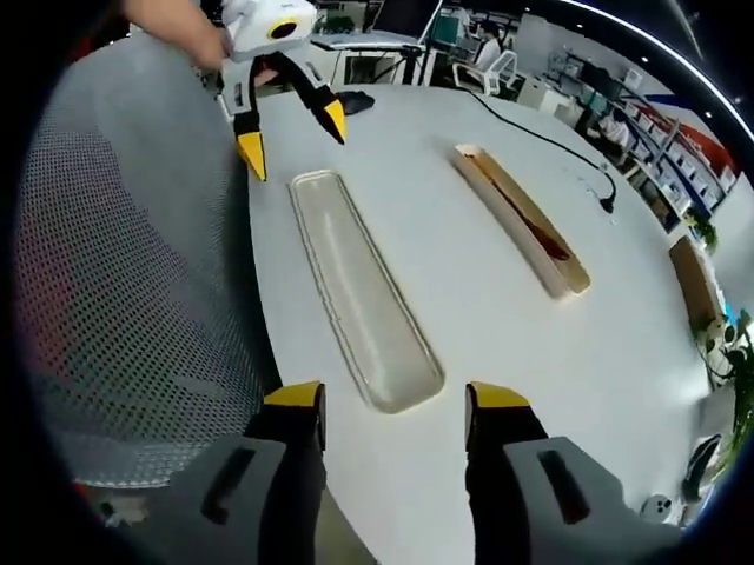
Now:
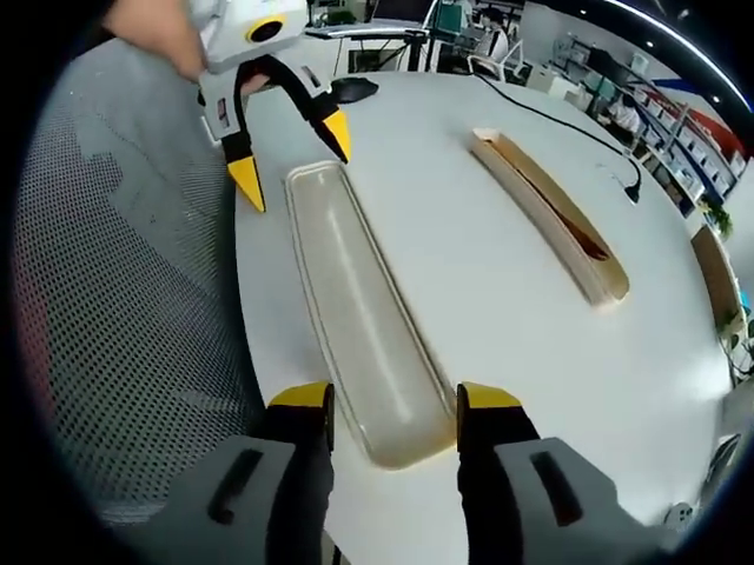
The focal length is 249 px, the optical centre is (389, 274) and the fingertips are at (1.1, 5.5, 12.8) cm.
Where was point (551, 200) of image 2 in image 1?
[521, 209]
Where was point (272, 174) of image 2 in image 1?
[279, 178]
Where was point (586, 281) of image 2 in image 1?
[548, 279]
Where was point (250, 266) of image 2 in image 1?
[264, 256]
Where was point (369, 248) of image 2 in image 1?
[366, 246]
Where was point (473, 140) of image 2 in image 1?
[455, 155]
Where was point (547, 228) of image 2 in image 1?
[516, 234]
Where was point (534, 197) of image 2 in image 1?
[505, 206]
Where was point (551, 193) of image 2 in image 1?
[522, 203]
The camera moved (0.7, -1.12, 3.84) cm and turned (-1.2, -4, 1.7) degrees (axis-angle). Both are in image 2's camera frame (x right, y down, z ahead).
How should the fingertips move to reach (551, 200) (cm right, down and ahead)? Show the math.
Same point in image 1: (521, 209)
Lens distortion: too large to triangulate
Depth by eye ≈ 21.1 cm
Right of the camera ≈ 16.9 cm
Down from the camera ≈ -7.7 cm
Offset = (right, down, depth) - fingertips = (16.9, -7.7, 21.1) - (1.1, 5.5, 12.8) = (15.8, -13.2, 8.3) cm
Between the fingers? no
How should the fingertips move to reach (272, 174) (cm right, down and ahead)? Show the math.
Same point in image 1: (279, 178)
Lens distortion: significant, but it mostly cancels in the depth
Without the rotation = (279, 178) rotated by (1.2, 4, -1.7) degrees = (296, 178)
Parallax in x = 296 - 272 = 24 px
Pixels from centre = 296 - 389 = -93 px
Depth = (focal length * move right - pixels from centre * move ahead) / parallax = (249 * 0.7 - (-93) * 3.84) / 24 = (174.3 - (-357.12)) / 24 = 531.42 / 24 = 22.1 cm
Right of the camera ≈ -11.9 cm
Down from the camera ≈ -10.3 cm
Offset = (right, down, depth) - fingertips = (-11.9, -10.3, 22.1) - (1.1, 5.5, 12.8) = (-13.0, -15.8, 9.3) cm
Between the fingers? no
